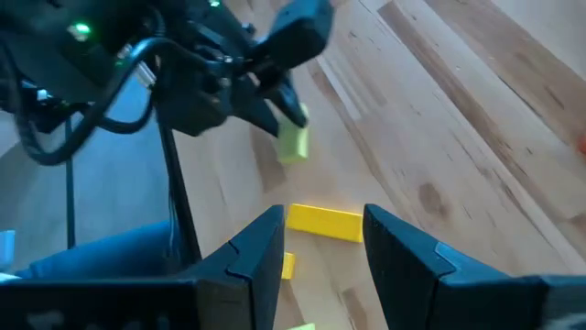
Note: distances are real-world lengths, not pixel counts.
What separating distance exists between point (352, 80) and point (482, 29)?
0.433 ft

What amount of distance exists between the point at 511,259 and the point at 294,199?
191mm

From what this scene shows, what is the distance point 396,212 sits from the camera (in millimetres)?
268

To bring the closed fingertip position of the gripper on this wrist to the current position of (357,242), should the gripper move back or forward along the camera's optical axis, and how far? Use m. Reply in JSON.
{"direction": "forward", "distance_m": 0.163}

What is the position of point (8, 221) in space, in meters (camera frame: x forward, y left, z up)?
(1.944, 1.907, -0.358)

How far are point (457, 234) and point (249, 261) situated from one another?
0.230m

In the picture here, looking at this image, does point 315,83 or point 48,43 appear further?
point 315,83

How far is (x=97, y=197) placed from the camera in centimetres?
166.9

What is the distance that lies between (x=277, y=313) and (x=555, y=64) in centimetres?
33.0

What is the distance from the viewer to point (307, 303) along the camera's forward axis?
27.5 cm

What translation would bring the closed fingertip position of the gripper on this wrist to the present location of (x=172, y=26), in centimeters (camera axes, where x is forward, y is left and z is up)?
(7.9, 9.1, 10.8)

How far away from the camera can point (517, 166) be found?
0.789 feet

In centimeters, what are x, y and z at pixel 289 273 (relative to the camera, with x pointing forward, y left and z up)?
(28.6, 0.8, -10.2)

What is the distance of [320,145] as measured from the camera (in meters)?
0.318

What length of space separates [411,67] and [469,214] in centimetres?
15.6

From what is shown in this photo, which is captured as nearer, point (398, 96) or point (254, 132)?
point (398, 96)

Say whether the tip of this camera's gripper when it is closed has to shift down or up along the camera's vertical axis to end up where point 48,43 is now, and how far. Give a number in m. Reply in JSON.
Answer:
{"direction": "up", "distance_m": 0.081}

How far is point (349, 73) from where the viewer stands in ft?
1.098

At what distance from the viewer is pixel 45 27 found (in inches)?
5.72

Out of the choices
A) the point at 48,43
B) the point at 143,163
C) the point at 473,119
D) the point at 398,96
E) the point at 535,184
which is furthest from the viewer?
the point at 143,163

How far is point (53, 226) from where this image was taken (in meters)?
1.735

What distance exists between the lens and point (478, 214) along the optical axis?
0.242 metres

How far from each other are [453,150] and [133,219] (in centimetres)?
160.6

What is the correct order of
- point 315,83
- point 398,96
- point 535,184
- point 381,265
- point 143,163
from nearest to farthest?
point 381,265
point 535,184
point 398,96
point 315,83
point 143,163

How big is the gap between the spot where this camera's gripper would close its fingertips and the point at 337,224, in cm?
17.6

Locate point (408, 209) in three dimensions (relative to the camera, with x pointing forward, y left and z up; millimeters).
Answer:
(264, -98, -38)

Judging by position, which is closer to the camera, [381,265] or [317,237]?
[381,265]
